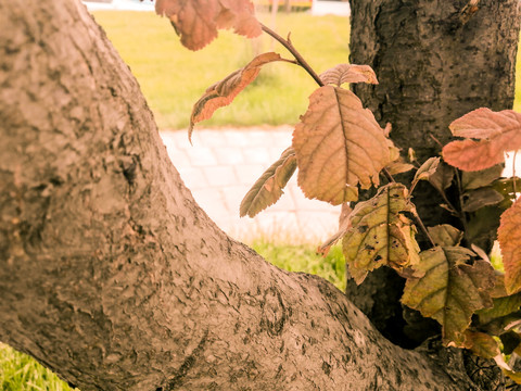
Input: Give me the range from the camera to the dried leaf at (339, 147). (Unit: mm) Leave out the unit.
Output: 505
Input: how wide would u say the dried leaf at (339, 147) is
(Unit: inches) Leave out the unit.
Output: 2.5
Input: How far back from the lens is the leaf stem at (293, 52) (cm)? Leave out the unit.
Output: 51.9
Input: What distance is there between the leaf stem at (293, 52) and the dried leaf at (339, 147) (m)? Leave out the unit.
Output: 0.071
